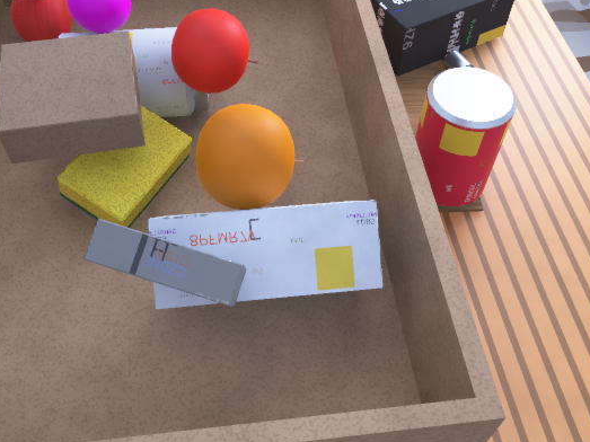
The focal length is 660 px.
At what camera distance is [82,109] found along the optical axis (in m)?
0.521

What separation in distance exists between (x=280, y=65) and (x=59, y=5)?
24.2 centimetres

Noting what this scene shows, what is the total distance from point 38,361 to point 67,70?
9.27 inches

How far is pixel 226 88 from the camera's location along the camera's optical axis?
582mm

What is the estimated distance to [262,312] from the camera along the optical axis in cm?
54.4

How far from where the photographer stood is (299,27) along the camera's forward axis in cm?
77.2

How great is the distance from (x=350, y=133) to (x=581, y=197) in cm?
23.1

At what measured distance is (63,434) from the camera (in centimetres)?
47.9

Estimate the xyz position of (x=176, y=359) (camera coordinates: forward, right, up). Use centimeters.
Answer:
(51.7, -9.2, -10.8)

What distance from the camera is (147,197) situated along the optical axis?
0.585 m

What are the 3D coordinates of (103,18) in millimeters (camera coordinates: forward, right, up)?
(595, -173, 182)

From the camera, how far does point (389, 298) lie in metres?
0.556

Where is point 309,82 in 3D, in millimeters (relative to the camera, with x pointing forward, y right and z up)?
(715, 16, 149)

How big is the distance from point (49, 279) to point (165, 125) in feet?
0.555

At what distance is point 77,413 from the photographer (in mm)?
489

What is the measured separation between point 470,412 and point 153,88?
0.405m

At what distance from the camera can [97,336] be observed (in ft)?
1.728
